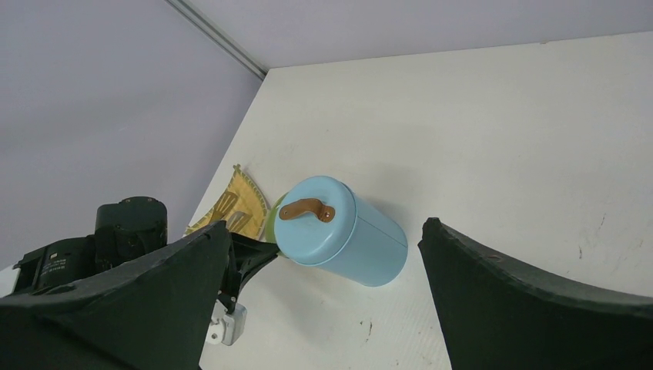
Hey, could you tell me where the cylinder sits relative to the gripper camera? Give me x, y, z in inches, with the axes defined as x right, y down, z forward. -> (0.8, 1.9, 14.2)
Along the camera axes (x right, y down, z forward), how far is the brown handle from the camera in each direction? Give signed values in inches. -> (-0.9, 0.9, 14.5)
